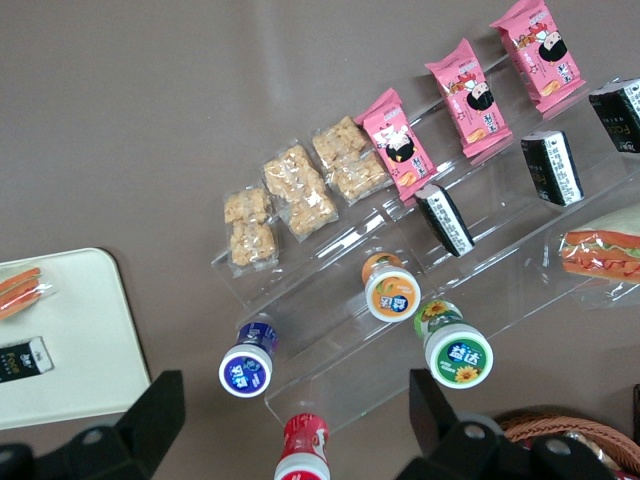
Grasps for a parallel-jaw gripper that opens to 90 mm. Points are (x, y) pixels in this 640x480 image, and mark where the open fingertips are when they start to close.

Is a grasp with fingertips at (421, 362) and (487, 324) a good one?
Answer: Yes

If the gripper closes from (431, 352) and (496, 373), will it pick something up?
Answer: No

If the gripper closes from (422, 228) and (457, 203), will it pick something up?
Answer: Yes

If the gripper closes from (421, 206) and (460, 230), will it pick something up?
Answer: No

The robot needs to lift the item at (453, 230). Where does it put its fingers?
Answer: [[420, 231], [461, 206]]

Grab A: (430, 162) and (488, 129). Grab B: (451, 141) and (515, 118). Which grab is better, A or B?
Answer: B

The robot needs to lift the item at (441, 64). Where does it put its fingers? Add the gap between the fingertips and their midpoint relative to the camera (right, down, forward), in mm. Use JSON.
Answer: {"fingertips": [[436, 124], [497, 99]], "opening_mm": 79, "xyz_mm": [177, -160, 476]}

